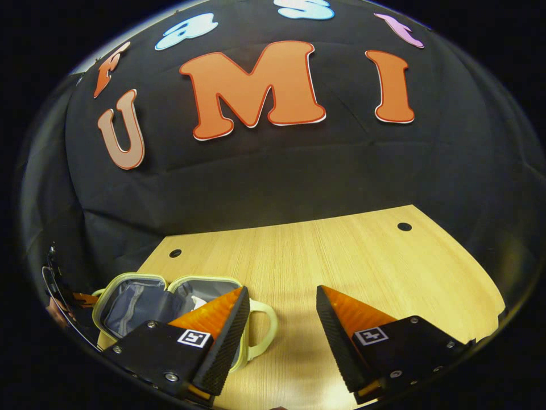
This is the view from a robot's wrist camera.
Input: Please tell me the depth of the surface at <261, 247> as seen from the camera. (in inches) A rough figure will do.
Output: I'd estimate 22 in.
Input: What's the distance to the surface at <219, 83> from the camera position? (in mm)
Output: Approximately 351 mm.
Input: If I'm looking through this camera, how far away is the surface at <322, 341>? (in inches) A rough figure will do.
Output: The camera is 10 in from the surface at <322, 341>.
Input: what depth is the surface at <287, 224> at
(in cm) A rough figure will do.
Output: The surface at <287, 224> sits about 63 cm away.
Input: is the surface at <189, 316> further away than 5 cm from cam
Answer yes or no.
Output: yes
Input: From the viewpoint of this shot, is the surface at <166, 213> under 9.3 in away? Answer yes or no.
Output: no
